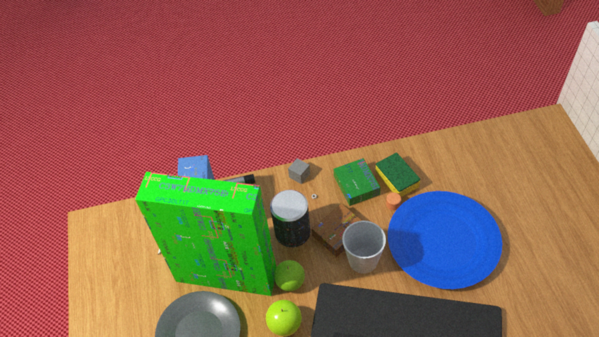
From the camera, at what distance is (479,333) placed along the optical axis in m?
1.146

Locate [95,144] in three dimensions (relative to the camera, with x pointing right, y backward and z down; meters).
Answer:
(-0.856, -2.640, -0.100)

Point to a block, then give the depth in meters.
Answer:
[299,171], 1.363 meters

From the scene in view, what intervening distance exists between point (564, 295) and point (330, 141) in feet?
4.823

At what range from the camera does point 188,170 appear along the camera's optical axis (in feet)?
4.037

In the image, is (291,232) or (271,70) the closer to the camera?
(291,232)

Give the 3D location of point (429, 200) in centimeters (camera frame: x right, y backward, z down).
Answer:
(27.3, -132.1, 6.8)

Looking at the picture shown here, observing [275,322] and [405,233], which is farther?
[405,233]

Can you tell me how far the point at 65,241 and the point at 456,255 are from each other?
1.636m

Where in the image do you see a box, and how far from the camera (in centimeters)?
(334, 229), 127.7 centimeters

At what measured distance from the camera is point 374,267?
123.8 centimetres

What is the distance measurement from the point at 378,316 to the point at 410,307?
63mm

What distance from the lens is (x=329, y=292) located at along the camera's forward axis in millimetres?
1214

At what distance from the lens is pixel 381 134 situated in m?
2.573

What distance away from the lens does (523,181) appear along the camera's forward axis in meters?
1.350

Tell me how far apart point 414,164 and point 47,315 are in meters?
1.480

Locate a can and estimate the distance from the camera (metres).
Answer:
[290,218], 1.204 metres

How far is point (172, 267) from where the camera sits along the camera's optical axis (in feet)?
3.969

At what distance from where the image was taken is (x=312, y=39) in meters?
2.935

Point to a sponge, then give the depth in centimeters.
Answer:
(397, 174), 134.5 centimeters
